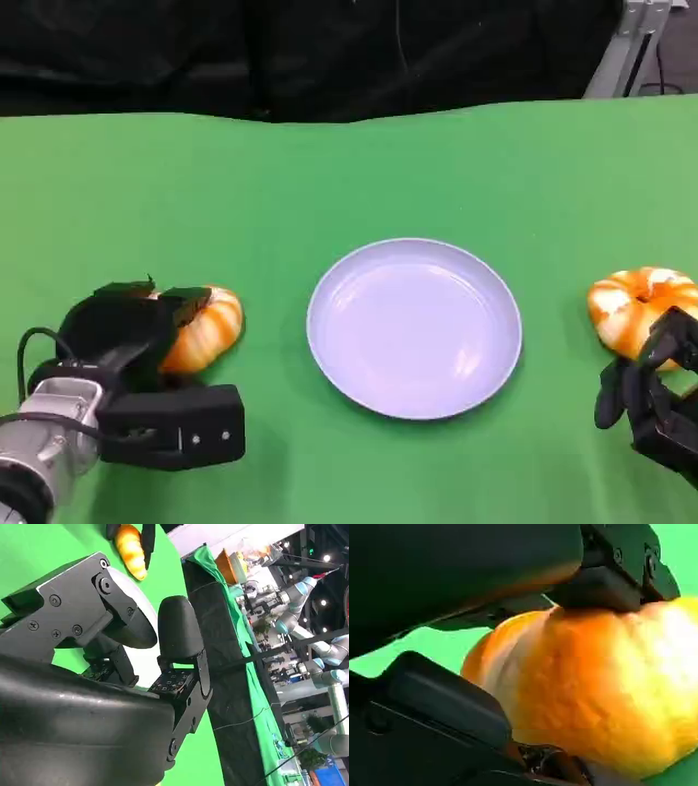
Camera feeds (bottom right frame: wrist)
What's the depth of the spot at pixel column 647, row 698 in this frame? (in m) No need to be exact.

The spot at pixel column 647, row 698 sits about 0.12 metres away.

What's the camera's distance to the roll seen at column 620, row 680? (in m) No need to be exact.

Maybe 0.12 metres.

i need the depth for the spot at pixel column 400, row 781
(in m) No need to be exact.

Roughly 0.08 metres from the viewpoint.

